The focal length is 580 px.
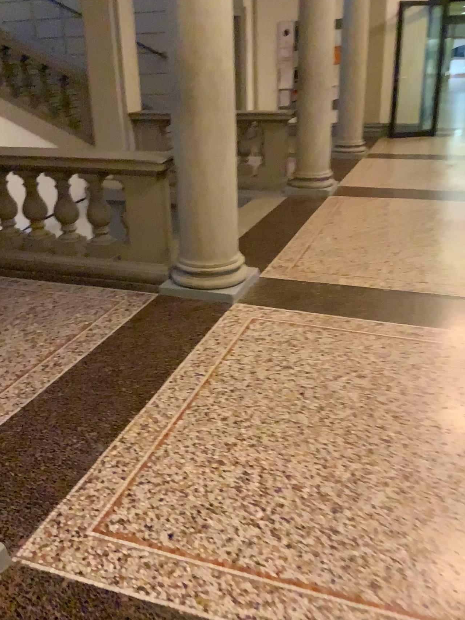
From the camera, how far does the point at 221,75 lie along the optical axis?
333 centimetres

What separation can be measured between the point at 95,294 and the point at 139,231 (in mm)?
518

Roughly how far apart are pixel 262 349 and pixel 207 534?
1.32m

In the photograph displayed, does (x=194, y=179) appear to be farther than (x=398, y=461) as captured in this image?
Yes

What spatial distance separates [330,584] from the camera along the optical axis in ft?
5.65

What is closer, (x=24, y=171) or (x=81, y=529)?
(x=81, y=529)

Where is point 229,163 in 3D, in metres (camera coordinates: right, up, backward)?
(-0.02, 0.91, -3.57)

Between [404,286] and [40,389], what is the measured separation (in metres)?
2.39

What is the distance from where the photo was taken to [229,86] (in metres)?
3.40

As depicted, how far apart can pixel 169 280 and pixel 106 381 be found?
124 cm

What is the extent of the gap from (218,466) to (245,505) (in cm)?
23

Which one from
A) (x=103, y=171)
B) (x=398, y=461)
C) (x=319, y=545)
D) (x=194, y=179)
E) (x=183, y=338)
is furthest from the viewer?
(x=103, y=171)

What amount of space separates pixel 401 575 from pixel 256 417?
0.93m

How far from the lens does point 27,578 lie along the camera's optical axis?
176cm

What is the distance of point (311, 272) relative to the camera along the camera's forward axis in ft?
13.6

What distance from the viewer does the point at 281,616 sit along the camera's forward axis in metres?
1.63

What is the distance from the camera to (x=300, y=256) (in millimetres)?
4456

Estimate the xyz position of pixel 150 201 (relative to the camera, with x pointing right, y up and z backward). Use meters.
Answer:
(-0.55, 0.72, -3.86)

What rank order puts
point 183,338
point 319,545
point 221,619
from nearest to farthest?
point 221,619
point 319,545
point 183,338

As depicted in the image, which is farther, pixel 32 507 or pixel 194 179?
pixel 194 179

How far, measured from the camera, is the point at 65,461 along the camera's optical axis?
7.42 feet

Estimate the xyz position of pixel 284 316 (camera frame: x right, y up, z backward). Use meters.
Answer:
(0.31, -0.04, -3.46)

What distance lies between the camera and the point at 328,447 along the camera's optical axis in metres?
2.32
